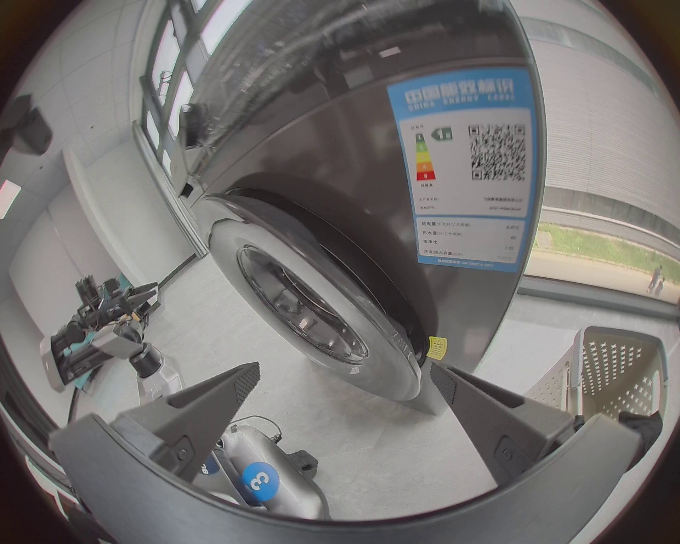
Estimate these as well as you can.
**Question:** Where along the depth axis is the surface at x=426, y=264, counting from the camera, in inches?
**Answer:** roughly 4.9 inches

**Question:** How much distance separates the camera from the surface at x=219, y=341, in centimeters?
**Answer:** roughly 104.1 centimeters

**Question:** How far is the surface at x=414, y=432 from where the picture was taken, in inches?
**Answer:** roughly 16.8 inches

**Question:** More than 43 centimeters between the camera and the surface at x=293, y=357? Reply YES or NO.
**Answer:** YES

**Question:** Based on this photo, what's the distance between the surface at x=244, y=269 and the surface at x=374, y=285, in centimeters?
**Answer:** roughly 31.2 centimeters

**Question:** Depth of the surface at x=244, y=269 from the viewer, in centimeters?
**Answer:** roughly 36.0 centimeters

